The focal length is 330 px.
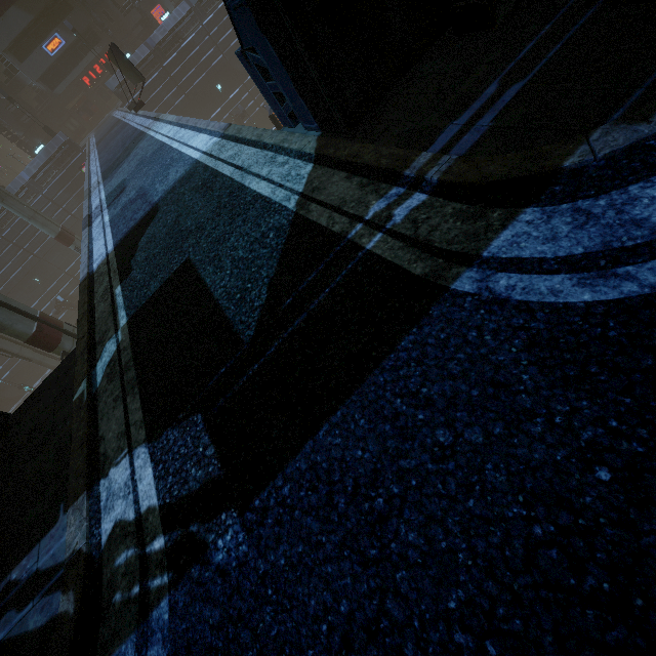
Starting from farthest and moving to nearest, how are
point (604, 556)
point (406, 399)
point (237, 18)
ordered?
point (237, 18)
point (406, 399)
point (604, 556)

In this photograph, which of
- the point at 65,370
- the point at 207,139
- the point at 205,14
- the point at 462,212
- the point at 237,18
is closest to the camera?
the point at 462,212

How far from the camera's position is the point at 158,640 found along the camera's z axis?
2104 millimetres

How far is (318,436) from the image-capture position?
2232mm

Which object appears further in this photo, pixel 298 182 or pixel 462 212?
pixel 298 182

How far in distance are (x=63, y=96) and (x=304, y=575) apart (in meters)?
57.7

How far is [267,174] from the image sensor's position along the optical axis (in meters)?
4.94

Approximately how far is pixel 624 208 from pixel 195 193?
21.1 feet

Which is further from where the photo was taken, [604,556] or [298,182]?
[298,182]

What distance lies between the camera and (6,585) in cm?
324

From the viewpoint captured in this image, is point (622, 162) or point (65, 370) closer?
point (622, 162)

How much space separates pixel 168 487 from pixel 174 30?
46196mm

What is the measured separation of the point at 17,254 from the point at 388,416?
4776 centimetres

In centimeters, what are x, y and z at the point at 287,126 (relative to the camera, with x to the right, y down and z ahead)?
(-67, -334, 544)

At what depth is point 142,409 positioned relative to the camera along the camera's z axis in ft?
11.6

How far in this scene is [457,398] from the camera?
6.16 feet

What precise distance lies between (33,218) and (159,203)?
25995 millimetres

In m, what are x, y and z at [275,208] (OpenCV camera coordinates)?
(-0.68, -1.55, 4.25)

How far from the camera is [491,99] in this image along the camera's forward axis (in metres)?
3.04

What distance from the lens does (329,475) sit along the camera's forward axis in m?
2.05

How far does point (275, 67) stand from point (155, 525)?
17.0ft

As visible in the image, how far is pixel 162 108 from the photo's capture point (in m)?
35.3

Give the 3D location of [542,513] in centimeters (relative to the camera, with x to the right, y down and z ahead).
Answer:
(95, 82, 145)
